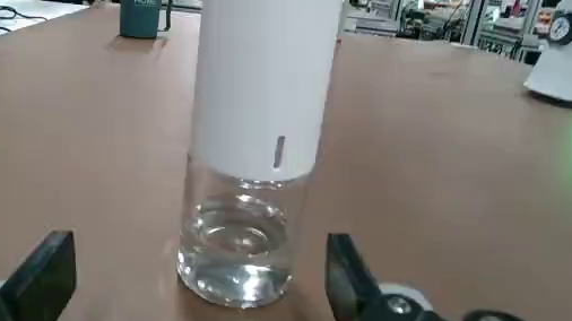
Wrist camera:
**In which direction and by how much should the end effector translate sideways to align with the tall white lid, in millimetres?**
That's 25 millimetres to the right.

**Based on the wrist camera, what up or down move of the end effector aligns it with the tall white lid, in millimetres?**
Looks like 73 millimetres up.

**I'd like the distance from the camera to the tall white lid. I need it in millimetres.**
Maybe 173 millimetres.

